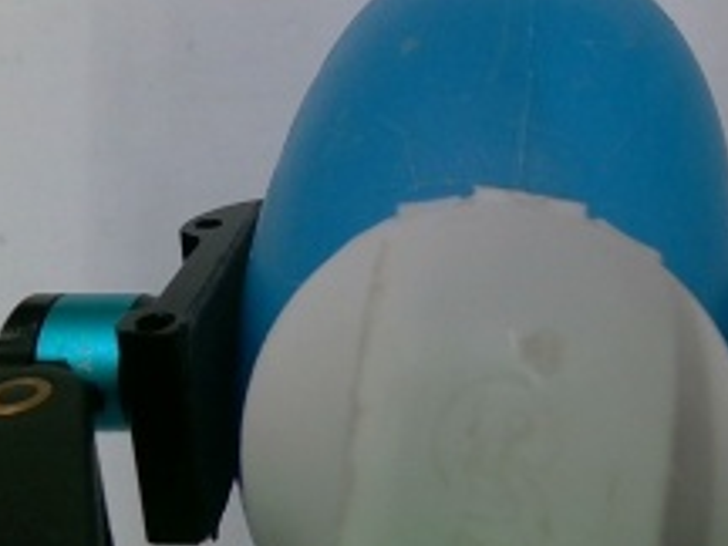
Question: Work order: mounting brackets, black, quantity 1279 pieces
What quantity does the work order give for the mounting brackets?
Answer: 1279 pieces

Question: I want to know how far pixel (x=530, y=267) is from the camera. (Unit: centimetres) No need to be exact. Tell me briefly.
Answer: Pixel (x=530, y=267) sits 6 cm from the camera.

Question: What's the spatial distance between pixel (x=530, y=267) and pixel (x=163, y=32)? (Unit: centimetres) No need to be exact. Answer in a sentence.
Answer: The actual distance between pixel (x=530, y=267) and pixel (x=163, y=32) is close to 21 cm.

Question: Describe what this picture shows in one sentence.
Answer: A close-up of a smooth blue object with a rounded white part at its lower end, next to a black bracket and a shiny teal cylinder, against a pale background.

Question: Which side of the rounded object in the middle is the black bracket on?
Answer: The black bracket is on the left side of the rounded object.

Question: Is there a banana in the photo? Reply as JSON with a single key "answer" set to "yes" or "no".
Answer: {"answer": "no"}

